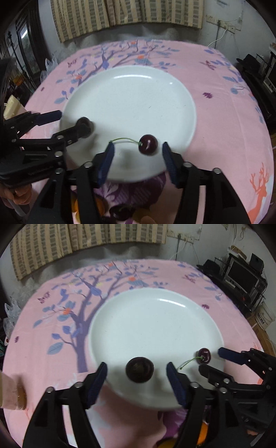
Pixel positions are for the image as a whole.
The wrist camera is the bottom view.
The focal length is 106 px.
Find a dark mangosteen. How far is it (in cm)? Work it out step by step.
Position in the image: (140, 371)
Edge pixels: (125, 370), (154, 370)
Span in pixels = 154 − 125 = 29 px
True span ≈ 3.8 cm
Distance from the camera = focal length × true span / span in pixels = 106 × 3.8 / 29 = 13.9 cm
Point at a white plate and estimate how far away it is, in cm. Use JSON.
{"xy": [155, 296], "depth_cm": 24.4}
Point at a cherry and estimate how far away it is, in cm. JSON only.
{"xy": [204, 356], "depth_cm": 15.3}
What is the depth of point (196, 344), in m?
0.190
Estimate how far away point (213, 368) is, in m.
0.102
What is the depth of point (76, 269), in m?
0.705
